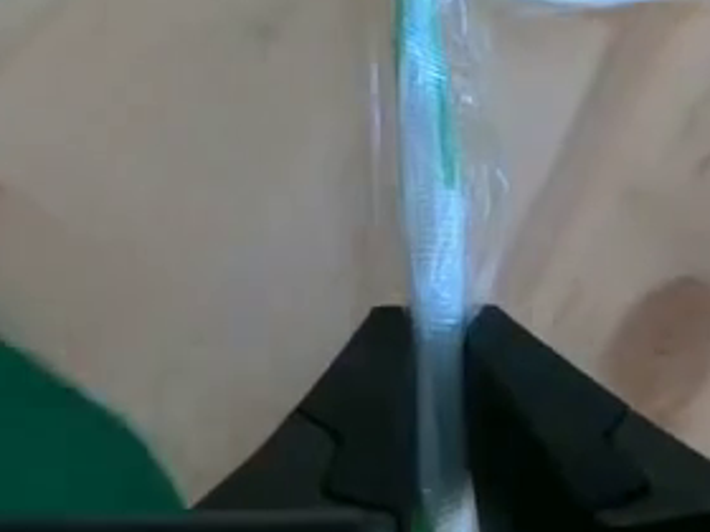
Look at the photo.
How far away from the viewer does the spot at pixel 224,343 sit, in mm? Around 118 millimeters
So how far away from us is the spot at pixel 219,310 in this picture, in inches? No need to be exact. Around 5 inches
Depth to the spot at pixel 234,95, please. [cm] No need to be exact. Around 13 centimeters
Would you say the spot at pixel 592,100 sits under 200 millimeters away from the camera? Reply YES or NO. YES
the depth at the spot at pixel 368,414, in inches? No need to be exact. Around 3 inches
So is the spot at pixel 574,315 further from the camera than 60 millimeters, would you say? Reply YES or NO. YES
